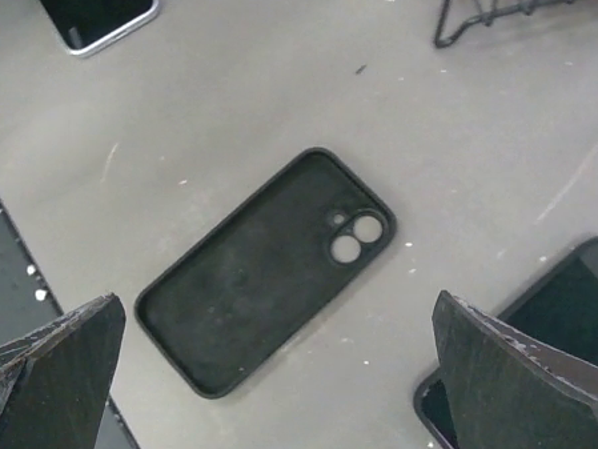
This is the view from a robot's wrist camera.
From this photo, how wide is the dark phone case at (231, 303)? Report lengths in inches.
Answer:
3.0
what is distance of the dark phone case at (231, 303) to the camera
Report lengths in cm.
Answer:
30.3
